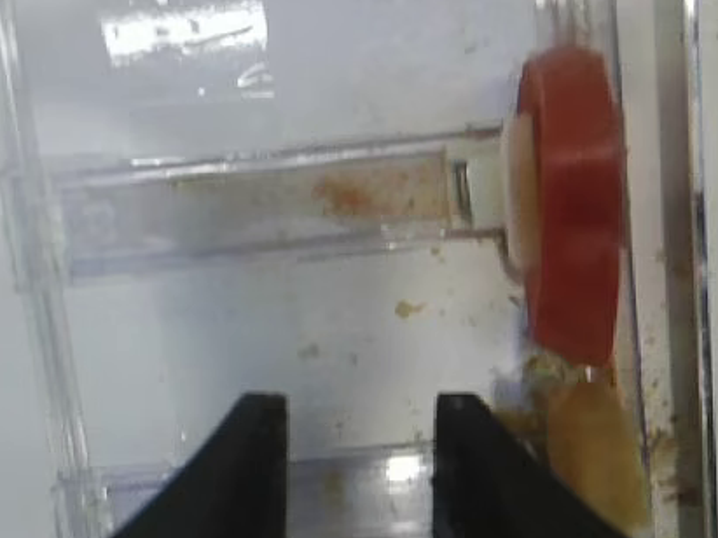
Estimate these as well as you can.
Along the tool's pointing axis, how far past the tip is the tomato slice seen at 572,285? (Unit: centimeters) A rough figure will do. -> 8
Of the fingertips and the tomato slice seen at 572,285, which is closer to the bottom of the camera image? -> the fingertips
